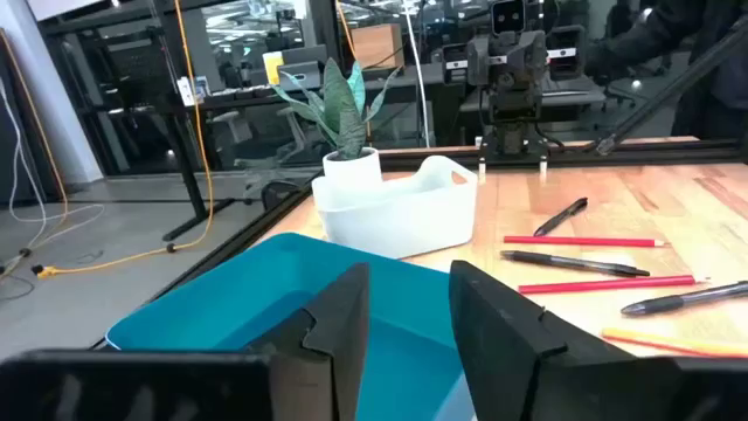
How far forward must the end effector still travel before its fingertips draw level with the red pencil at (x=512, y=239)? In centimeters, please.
32.9 cm

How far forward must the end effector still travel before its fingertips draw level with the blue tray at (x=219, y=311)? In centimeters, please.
21.3 cm

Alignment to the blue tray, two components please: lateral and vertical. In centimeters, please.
16.4 cm left / 15.8 cm down

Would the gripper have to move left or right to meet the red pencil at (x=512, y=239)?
right

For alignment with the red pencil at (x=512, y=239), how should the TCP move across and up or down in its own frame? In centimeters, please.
15.4 cm right / 13.2 cm down

